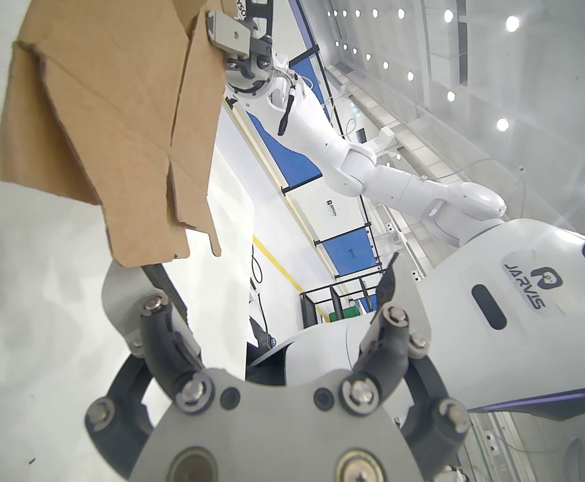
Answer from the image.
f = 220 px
Operator: When you look at this photo, can you tell me which of the two, the spot at pixel column 430, row 47 or the spot at pixel column 346, row 337, is positioned farther away from the camera that took it?
Robot: the spot at pixel column 430, row 47
Operator: What's the difference between how far the spot at pixel column 243, row 146 is and how far the spot at pixel column 456, row 225 is from the camera in metres?
Robot: That's about 2.29 m.
Operator: Of the spot at pixel column 362, row 125 and the spot at pixel column 300, row 226, which sits deeper in the scene?
Robot: I'd go with the spot at pixel column 362, row 125.
Operator: Range to the spot at pixel column 454, row 221 in metres?
Robot: 0.45 m or so.
